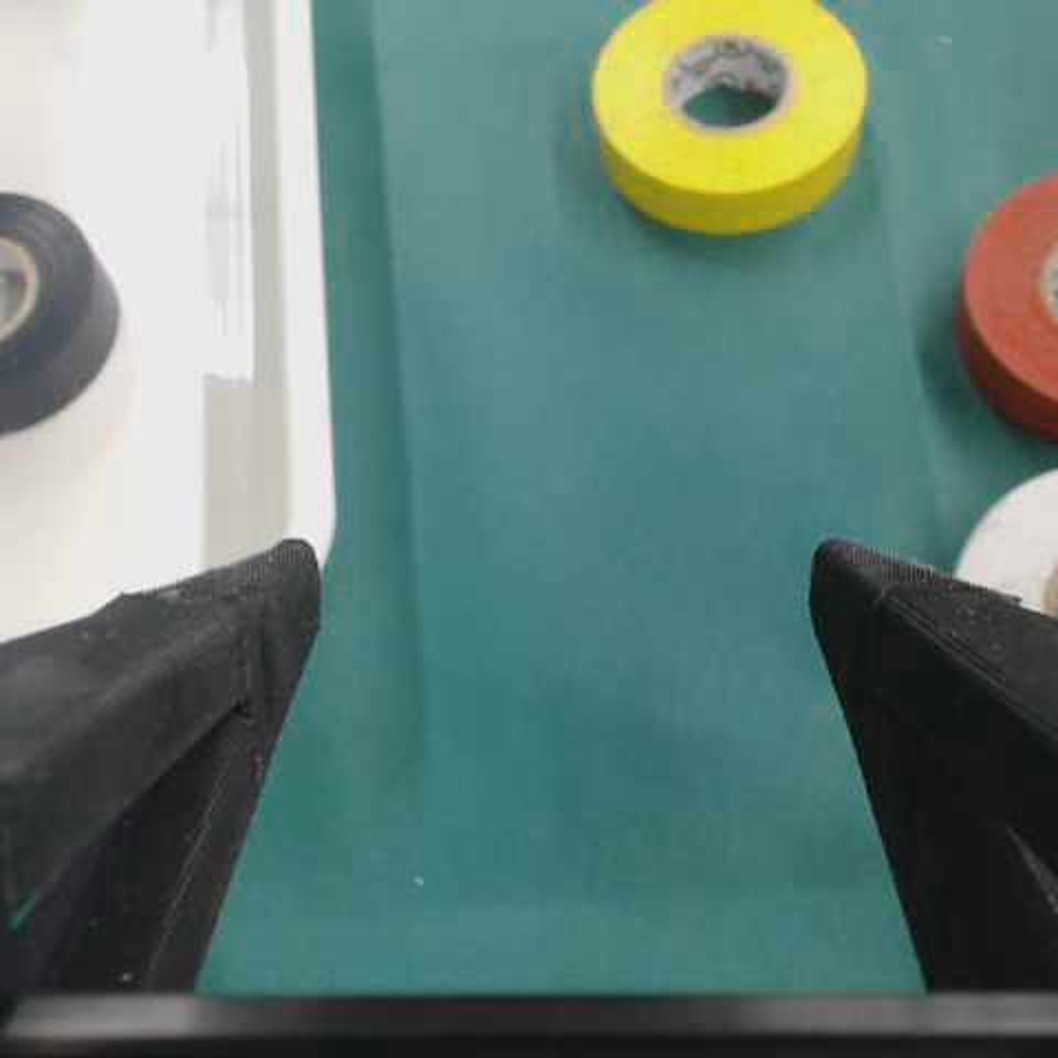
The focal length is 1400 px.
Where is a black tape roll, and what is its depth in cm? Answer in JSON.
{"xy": [7, 252], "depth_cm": 37.8}
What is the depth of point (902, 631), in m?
0.133
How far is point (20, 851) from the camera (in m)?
0.093
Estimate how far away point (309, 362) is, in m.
0.329
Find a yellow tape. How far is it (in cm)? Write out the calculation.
Location: (704, 177)
Opposite edges: (596, 116), (862, 116)
Size in pixels = 862 − 596 = 266 px
Real size ≈ 7.2 cm
Distance = focal length × real size ÷ size in pixels = 1400 × 7.2 ÷ 266 = 37.9 cm
